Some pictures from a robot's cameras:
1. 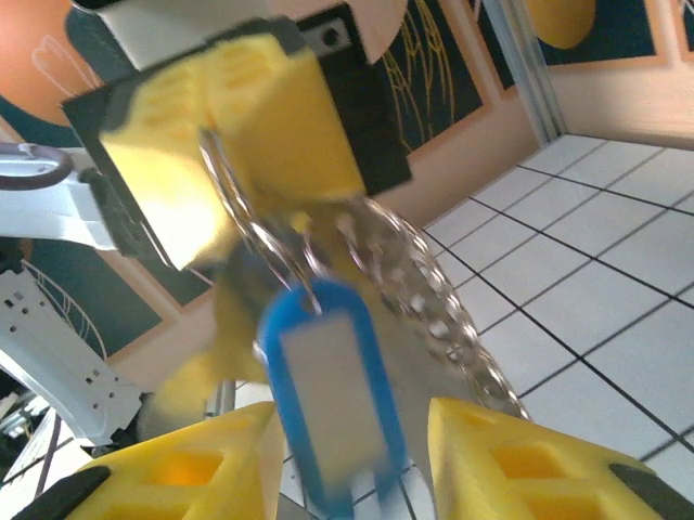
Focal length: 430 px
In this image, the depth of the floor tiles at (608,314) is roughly 41.0 centimeters.
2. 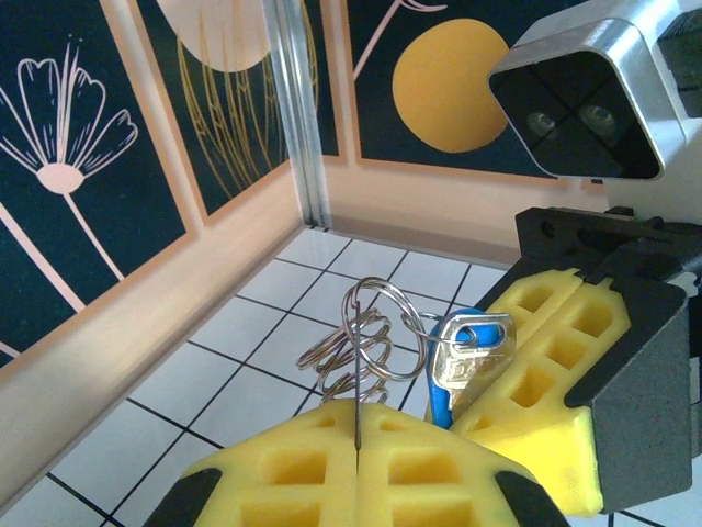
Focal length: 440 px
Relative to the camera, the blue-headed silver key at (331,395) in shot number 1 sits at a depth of 8.5 centimeters.
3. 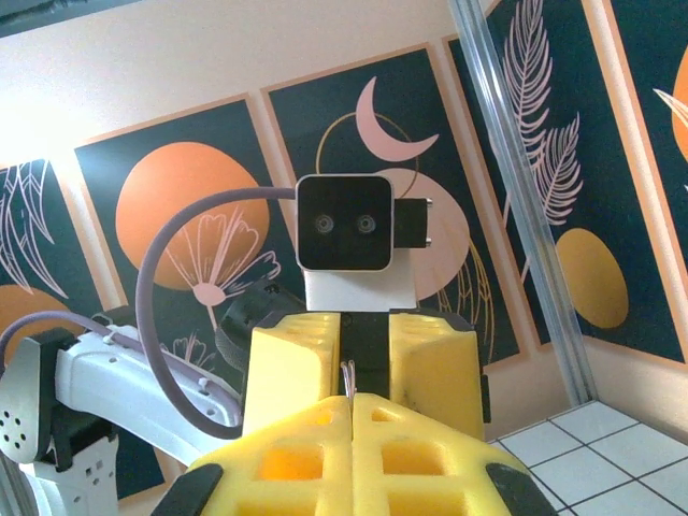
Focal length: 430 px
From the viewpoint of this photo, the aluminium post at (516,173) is 78.7 centimeters away.
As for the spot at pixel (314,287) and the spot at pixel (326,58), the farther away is the spot at pixel (326,58).
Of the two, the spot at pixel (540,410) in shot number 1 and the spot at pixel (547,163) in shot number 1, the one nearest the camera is the spot at pixel (540,410) in shot number 1.
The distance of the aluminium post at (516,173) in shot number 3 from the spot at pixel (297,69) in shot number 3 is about 44.6 centimeters.
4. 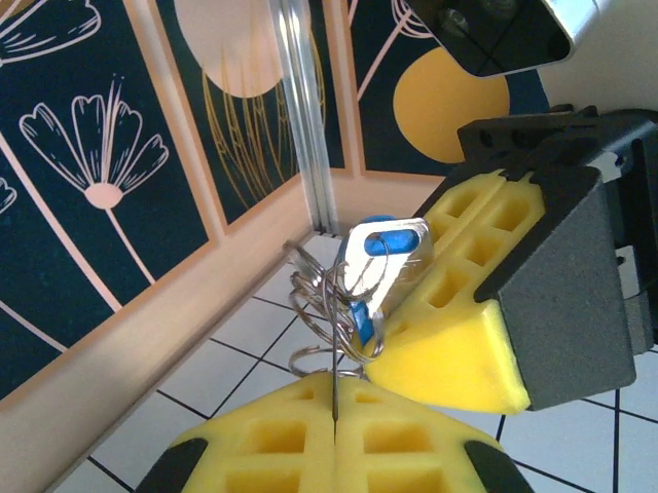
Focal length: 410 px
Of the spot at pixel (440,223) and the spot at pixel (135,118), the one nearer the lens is the spot at pixel (440,223).
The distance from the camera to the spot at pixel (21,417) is 42.1 centimeters.
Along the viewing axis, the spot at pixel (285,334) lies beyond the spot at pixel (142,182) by 8.3 centimeters.
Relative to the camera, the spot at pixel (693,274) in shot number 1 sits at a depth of 39.4 centimeters.
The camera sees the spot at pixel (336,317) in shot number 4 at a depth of 10.6 centimeters.
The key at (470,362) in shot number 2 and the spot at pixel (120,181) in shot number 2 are 48.5 centimeters apart.
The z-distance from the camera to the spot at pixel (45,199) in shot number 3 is 72.1 centimeters.
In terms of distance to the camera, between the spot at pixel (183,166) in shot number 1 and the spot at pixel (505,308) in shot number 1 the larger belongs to the spot at pixel (505,308) in shot number 1.
